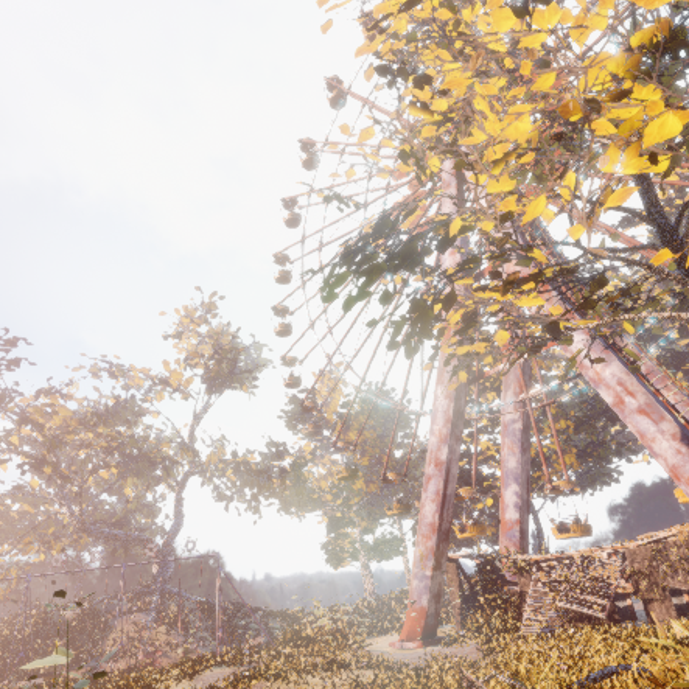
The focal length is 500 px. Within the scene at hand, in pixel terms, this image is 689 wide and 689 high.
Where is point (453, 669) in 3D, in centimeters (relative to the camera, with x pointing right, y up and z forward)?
(350, -1058, 1520)

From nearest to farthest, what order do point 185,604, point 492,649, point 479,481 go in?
1. point 492,649
2. point 479,481
3. point 185,604

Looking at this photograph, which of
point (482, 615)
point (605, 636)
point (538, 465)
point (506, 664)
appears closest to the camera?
point (506, 664)

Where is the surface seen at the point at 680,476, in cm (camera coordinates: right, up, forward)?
(1140, -467, 1747)

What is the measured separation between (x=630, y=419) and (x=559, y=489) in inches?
292

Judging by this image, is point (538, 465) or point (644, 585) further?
point (538, 465)

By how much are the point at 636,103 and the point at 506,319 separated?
4840 millimetres

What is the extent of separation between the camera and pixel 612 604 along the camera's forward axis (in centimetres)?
1985

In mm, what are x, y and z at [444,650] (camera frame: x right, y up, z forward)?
(3846, -12005, 18348)

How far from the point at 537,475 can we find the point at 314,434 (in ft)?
54.8

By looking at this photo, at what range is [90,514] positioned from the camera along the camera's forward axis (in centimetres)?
5551

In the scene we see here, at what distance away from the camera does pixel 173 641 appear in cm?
3174

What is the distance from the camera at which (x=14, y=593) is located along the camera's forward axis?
197 feet

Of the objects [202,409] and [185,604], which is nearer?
[185,604]

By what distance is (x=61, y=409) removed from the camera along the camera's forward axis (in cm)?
4155

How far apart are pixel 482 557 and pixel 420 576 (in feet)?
10.8

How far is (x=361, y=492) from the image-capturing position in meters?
61.3

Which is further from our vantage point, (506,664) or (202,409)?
(202,409)

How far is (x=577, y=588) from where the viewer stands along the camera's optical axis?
64.9 ft

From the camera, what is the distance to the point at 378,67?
9534 mm

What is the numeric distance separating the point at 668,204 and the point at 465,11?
46989 mm

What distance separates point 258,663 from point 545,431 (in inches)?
966

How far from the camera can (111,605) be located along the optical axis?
36.9 meters
